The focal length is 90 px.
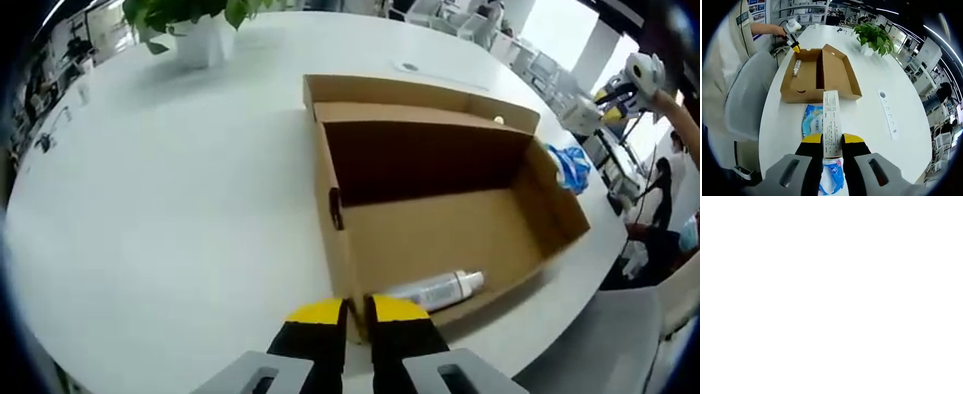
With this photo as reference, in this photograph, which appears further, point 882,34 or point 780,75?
point 882,34

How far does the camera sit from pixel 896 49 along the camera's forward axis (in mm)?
3607

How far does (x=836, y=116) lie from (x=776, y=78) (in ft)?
1.357

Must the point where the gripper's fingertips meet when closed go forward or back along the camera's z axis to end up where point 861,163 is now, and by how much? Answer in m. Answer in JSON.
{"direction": "back", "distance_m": 0.080}

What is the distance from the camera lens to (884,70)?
58.7cm

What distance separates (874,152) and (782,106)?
0.414 metres

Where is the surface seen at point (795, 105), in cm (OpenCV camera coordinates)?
(-15.1, 3.6, 32.0)

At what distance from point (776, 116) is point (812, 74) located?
0.875 ft

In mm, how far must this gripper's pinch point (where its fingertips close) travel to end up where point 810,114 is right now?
170

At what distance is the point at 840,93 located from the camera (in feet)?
0.973

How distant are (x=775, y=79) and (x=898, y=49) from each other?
6.028 metres

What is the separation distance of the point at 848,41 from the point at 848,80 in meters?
0.676

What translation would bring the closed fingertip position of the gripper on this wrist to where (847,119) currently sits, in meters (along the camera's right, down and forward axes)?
(0.045, 0.033, 0.196)

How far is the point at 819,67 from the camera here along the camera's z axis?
1.415ft

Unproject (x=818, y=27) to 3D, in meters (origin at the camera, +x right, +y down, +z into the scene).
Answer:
(-0.231, -1.135, 1.067)

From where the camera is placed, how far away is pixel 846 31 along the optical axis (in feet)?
3.079

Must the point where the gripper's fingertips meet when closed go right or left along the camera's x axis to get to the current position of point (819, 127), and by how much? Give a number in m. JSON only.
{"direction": "left", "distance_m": 0.052}

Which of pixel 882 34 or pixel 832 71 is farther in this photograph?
pixel 882 34

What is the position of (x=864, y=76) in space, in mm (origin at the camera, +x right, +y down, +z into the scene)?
(194, -120, 485)

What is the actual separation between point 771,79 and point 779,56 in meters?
1.873

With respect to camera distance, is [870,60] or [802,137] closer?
[802,137]

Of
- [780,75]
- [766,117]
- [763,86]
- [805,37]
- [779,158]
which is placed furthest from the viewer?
[805,37]

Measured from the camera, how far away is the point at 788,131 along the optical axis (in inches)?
10.27

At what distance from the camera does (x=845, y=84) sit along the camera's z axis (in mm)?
390

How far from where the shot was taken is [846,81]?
411 mm

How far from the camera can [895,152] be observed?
9.94 inches

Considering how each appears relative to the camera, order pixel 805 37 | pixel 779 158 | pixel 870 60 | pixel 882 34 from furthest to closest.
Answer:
pixel 805 37
pixel 870 60
pixel 882 34
pixel 779 158
